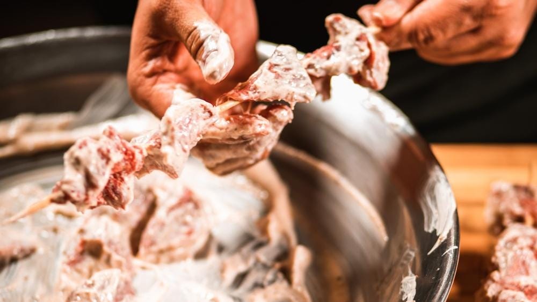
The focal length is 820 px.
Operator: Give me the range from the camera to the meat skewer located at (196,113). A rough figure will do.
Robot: 52 centimeters.
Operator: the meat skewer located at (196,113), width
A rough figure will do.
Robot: 5 centimeters.
